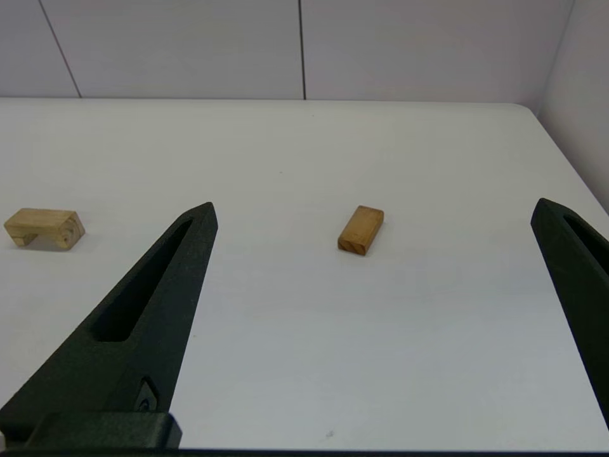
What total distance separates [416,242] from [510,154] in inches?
9.07

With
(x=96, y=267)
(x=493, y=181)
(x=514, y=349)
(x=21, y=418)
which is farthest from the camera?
(x=493, y=181)

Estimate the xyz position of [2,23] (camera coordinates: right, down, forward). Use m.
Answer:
(-0.436, -0.297, 0.630)

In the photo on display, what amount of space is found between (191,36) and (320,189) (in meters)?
0.326

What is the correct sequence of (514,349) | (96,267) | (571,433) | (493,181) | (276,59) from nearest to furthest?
(571,433) < (514,349) < (96,267) < (493,181) < (276,59)

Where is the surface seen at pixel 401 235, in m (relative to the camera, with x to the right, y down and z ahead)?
(0.095, 0.007, 0.392)

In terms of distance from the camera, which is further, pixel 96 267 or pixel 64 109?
pixel 64 109

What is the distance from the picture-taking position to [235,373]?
0.287m

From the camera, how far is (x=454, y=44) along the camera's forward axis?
1.871ft

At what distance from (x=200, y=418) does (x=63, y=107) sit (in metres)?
0.610

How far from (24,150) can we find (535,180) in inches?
25.52

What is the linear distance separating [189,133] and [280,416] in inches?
17.18

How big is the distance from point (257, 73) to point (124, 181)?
0.869 ft

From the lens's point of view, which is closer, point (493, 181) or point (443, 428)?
point (443, 428)

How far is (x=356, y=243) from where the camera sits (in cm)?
36.3

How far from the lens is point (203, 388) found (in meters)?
0.280

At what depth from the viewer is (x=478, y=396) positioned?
0.856 feet

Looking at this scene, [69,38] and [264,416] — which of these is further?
[69,38]

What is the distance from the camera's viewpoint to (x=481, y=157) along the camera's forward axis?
50.5 centimetres

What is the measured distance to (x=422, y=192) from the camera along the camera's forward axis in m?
0.449

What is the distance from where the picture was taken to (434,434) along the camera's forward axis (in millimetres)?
245

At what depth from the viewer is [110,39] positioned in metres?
0.621

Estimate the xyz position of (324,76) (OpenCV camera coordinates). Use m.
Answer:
(0.031, -0.230, 0.619)
